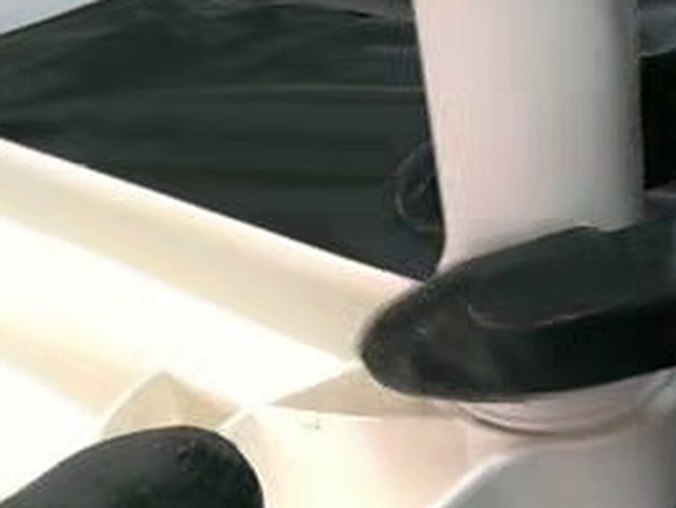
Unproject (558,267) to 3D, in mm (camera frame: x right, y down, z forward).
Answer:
(34, 2, 161)

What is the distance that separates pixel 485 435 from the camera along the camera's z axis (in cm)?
21.3

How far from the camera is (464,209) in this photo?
0.18m

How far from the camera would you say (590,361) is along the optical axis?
0.519ft

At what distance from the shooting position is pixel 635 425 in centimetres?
21.0

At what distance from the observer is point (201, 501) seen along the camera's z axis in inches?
3.42

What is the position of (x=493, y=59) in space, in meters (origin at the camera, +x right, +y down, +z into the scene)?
(0.024, -0.030, 0.168)

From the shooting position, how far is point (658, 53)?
0.17m

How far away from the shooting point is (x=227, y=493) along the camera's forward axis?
91 mm

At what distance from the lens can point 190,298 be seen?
30.8cm

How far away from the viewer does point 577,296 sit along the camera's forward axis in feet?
0.51

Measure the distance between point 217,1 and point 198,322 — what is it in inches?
20.85

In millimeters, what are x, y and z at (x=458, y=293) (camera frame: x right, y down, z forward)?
(19, 6, 169)
